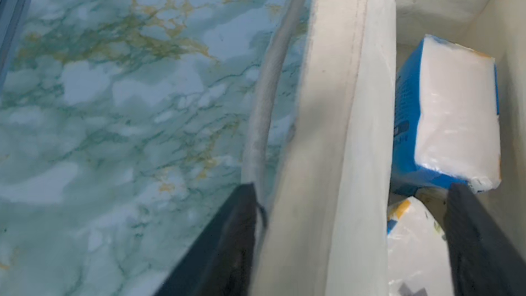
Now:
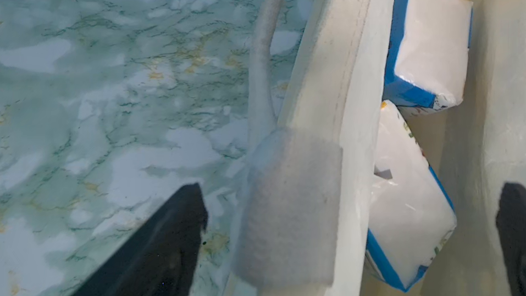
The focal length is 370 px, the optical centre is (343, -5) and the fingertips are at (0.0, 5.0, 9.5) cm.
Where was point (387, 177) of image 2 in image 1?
out of view
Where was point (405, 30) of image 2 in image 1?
[421, 107]
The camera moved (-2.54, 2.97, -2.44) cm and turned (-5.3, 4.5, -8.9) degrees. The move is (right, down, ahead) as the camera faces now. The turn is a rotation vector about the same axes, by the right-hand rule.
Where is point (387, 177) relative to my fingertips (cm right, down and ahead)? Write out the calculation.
Same point in image 1: out of view, so can't triangulate
Depth by eye ≈ 26.0 cm
Right of the camera ≈ 3.1 cm
Down from the camera ≈ 12.0 cm
From the fingertips = (right, down, depth) - fingertips = (3.1, 12.0, 26.0) - (0.0, 5.0, 9.5) = (3.1, 7.0, 16.5) cm
Between the fingers? no
